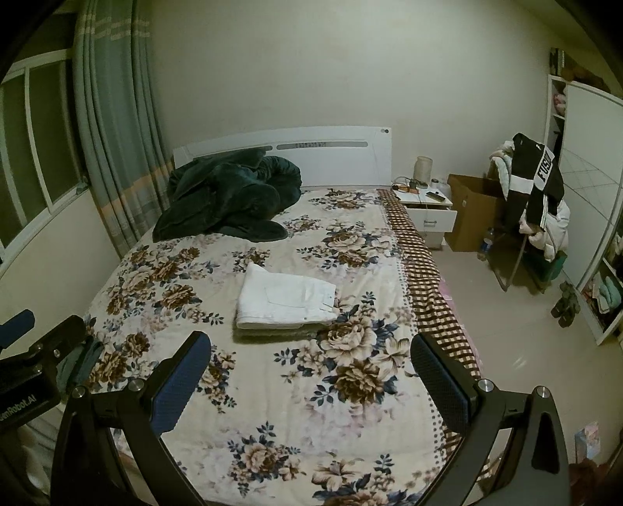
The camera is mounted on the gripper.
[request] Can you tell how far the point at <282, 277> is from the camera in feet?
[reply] 2.7 feet.
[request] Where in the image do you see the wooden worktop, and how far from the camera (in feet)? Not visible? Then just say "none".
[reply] none
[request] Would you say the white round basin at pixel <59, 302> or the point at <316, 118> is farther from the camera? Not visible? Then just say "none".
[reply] none
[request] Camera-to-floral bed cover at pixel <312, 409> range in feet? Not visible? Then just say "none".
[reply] 1.9 feet.
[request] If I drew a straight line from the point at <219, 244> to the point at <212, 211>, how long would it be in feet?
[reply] 0.7 feet.
